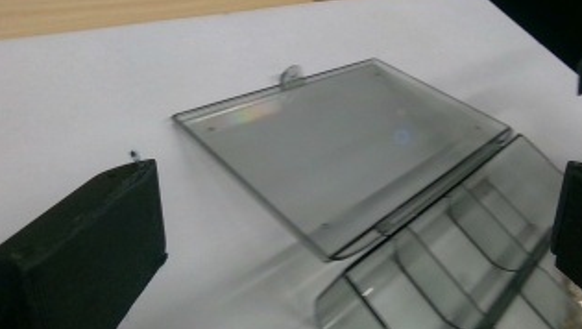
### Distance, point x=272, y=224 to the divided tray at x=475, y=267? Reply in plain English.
The distance is about 12.8 cm.

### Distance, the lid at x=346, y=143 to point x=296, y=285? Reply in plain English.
The distance is about 10.5 cm.

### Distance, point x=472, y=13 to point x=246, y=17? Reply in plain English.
The distance is about 30.8 cm.

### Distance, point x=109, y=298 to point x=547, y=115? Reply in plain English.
The distance is about 42.8 cm.

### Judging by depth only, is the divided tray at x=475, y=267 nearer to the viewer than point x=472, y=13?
yes

